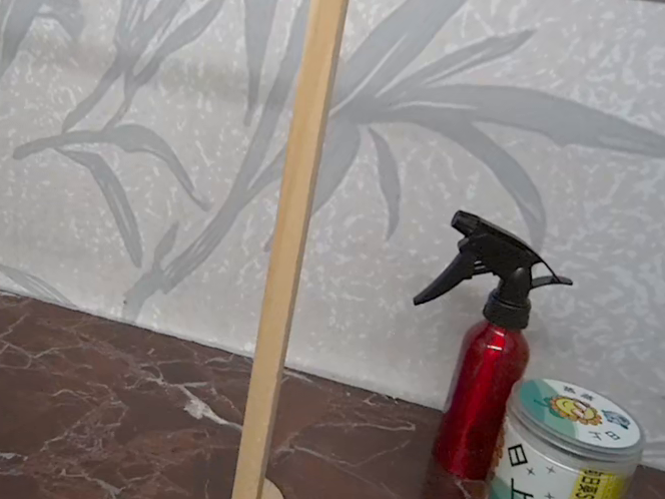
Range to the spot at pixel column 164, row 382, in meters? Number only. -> 0.575
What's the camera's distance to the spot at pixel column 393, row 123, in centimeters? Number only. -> 62.3
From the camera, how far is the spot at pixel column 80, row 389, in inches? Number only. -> 21.0
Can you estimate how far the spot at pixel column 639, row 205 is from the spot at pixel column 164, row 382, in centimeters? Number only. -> 42.5
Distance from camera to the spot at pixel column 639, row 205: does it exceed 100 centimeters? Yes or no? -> No
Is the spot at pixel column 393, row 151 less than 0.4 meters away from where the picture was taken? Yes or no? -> No
